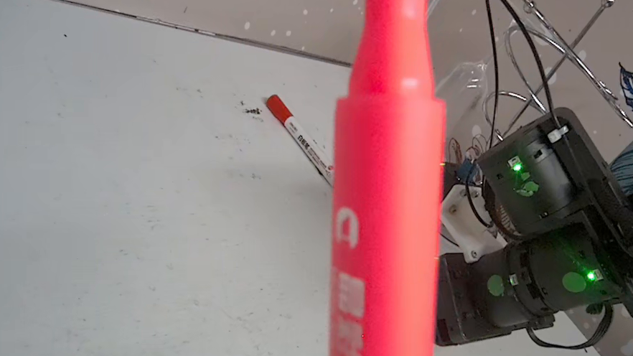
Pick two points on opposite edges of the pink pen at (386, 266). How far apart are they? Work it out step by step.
Actual span ≈ 1.4 cm
Opposite edges: (332, 264), (437, 269)
Span in pixels = √((437 - 332)² + (269 - 264)²) = 105 px
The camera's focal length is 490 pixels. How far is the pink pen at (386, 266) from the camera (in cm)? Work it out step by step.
Distance from the camera = focal length × actual span / span in pixels = 490 × 1.4 / 105 = 6.5 cm
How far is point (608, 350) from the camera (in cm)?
72.2
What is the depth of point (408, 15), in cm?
6.2
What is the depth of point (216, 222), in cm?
42.0
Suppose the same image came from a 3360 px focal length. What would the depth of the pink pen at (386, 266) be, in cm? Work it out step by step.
Distance from the camera = focal length × actual span / span in pixels = 3360 × 1.4 / 105 = 44.8 cm
